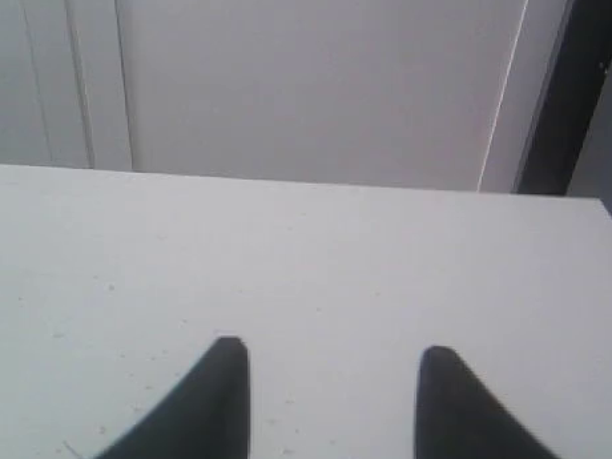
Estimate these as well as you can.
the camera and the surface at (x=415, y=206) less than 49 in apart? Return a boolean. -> True
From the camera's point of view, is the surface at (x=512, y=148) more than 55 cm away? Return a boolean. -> True
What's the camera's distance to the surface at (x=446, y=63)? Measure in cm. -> Approximately 92.3 cm.
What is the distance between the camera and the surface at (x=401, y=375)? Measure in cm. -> 37.5 cm or so.
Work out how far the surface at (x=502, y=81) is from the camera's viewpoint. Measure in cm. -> The camera is 93.7 cm from the surface at (x=502, y=81).
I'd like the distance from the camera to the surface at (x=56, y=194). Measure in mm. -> That's 510 mm.
